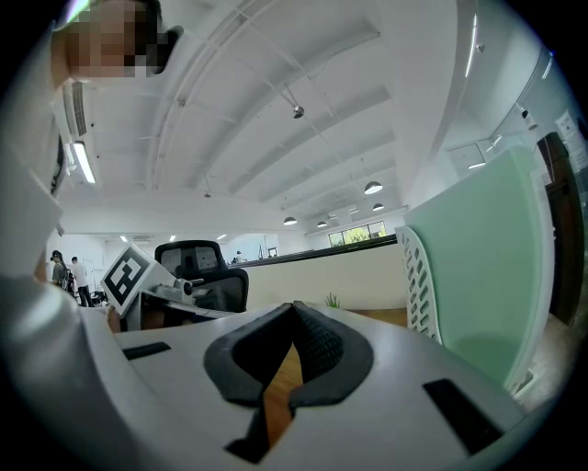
Tell me the distance from the camera to the surface at (245, 225). In m, please. Reply in plain English.
Depth: 5.51 metres.
Tell me the distance from the camera to the surface at (358, 189). In m, please. Reply in plain English.
Depth: 5.36 metres.
Tell me the distance from the camera to the surface at (304, 186). In m, please. Reply in plain English.
Depth: 4.95 metres.
Tell me the distance from the camera to the surface at (259, 140). In m, please. Reply in plain English.
Depth: 2.85 metres.
